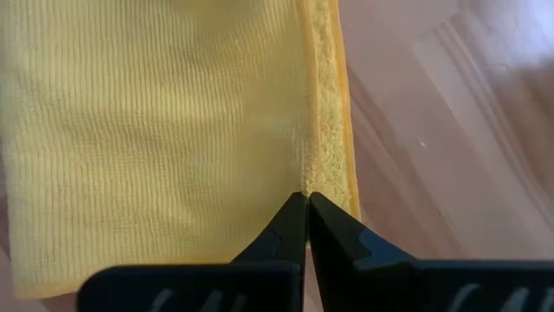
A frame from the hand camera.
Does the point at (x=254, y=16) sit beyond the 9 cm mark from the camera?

yes

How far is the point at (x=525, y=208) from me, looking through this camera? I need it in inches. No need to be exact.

6

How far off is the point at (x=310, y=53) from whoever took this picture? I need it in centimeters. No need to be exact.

13

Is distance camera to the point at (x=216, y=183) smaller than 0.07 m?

no

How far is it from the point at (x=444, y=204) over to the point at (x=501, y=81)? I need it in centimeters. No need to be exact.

8

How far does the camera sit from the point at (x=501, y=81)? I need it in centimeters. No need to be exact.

16

